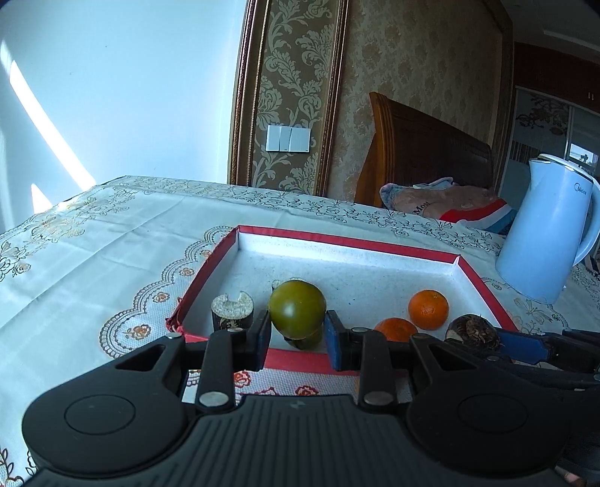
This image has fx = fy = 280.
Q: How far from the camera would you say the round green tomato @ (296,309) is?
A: Approx. 14.4cm
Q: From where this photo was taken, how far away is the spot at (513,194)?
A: Approx. 263.0cm
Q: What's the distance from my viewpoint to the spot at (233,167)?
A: Approx. 84.7cm
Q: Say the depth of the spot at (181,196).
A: Approx. 52.4cm
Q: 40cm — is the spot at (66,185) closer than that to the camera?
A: No
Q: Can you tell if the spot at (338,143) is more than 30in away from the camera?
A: Yes
